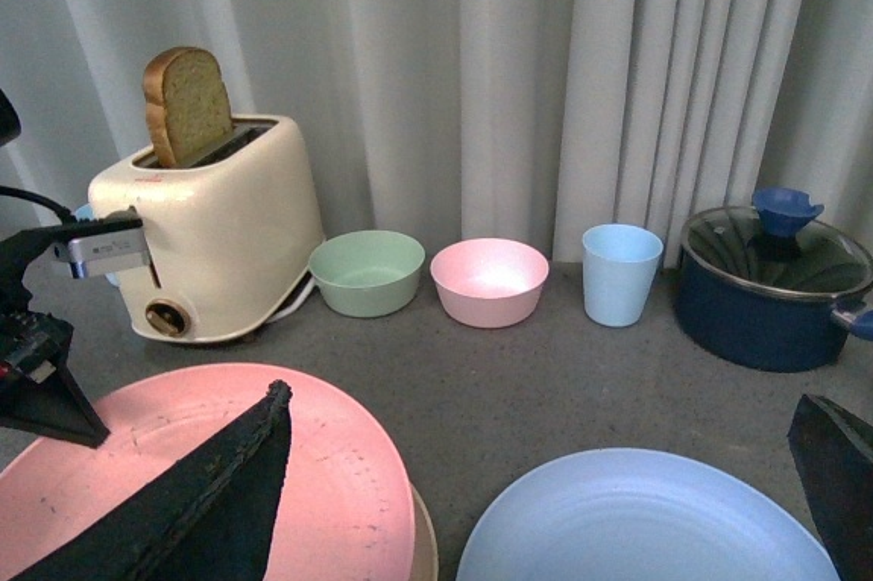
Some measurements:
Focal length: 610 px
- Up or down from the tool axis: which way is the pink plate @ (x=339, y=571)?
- It's down in the gripper's frame.
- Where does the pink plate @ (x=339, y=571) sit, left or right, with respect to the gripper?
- Should be left.
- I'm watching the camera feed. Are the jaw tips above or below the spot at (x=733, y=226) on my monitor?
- The jaw tips appear below the spot at (x=733, y=226) in the picture.
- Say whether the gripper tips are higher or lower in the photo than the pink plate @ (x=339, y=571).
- The gripper tips are higher in the photo.
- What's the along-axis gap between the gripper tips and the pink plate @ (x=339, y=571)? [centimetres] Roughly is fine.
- Around 12 centimetres to go.
